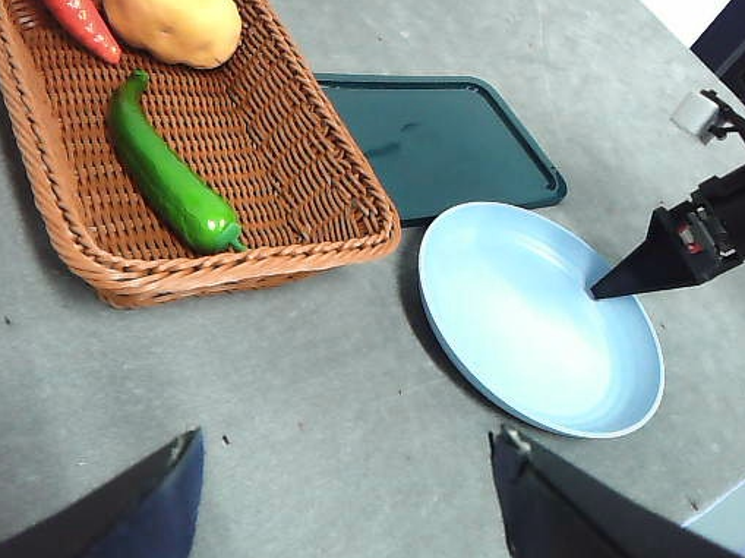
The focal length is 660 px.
- What move in the plane at right angles to the fingers makes the tool tip face the pepper seen at (173, 180) head-on?
[1] 9.9 centimeters to the right, 1.1 centimeters up
[2] 9.9 centimeters to the left, 1.1 centimeters up
- [2] 9.9 centimeters to the left, 1.1 centimeters up
- What move in the plane at right angles to the fingers makes the tool tip face the basket seen at (47, 154) head-on?
[1] 14.6 centimeters to the left, 3.1 centimeters down
[2] 14.6 centimeters to the right, 3.1 centimeters down
[3] 14.6 centimeters to the right, 3.1 centimeters up
[4] 14.6 centimeters to the left, 3.1 centimeters up
- [4] 14.6 centimeters to the left, 3.1 centimeters up
- Looking at this frame, how far are the fingertips from the plate seen at (559, 385)?
[1] 21.1 centimeters
[2] 36.3 centimeters
- [2] 36.3 centimeters
- Please report the distance between the lens and the pepper seen at (173, 180).
[1] 37.3 centimeters
[2] 18.6 centimeters
- [1] 37.3 centimeters
- What's the depth to the basket seen at (47, 154)?
[1] 32.2 centimeters
[2] 7.7 centimeters
[3] 15.8 centimeters
[4] 65.9 centimeters
- [1] 32.2 centimeters
